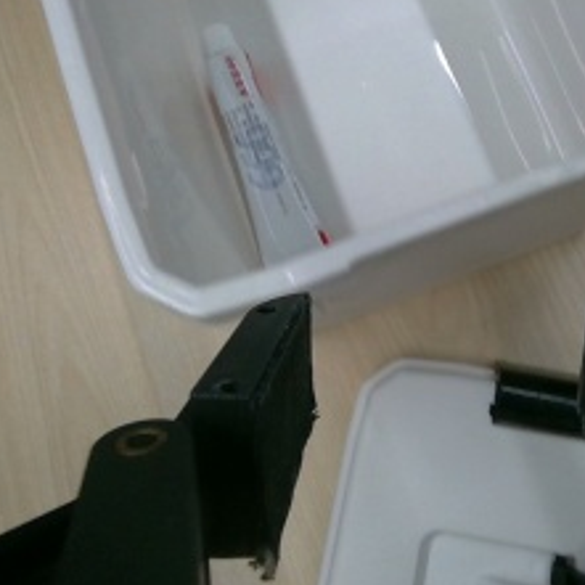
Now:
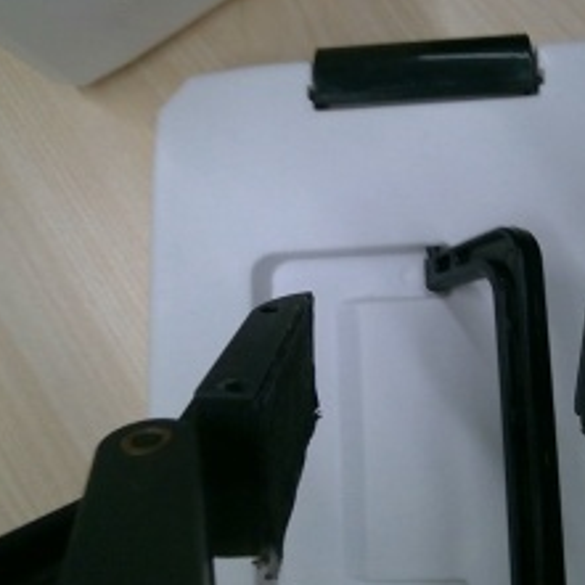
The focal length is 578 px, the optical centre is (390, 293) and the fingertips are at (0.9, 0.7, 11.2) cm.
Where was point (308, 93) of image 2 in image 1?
[489, 409]
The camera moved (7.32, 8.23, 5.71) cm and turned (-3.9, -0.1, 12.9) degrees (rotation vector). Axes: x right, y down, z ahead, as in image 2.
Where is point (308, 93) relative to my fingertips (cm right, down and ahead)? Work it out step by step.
In image 1: (489, 409)
Lens distortion: small
With the camera's turn undone = (489, 409) rotated by (3.9, 0.1, -12.9) degrees = (508, 344)
Disparity in y = 344 - 93 = 251 px
Pixels from centre = 344 - 293 = 51 px
Depth = (focal length × move down - pixels from centre × move ahead) / disparity = (578 × 8.23 - 51 × 5.71) / 251 = (4756.94 - 291.21) / 251 = 4465.73 / 251 = 17.8 cm
Right of the camera = (x - centre x) × depth / focal length = (308 - 390) × 17.8 / 578 = -2.5 cm
Down from the camera = (y - centre y) × depth / focal length = (93 - 293) × 17.8 / 578 = -6.2 cm
Offset = (right, down, depth) - fingertips = (-2.5, -6.2, 17.8) - (0.9, 0.7, 11.2) = (-3.4, -6.9, 6.6) cm
If I closed now, would that point be between the fingertips? no
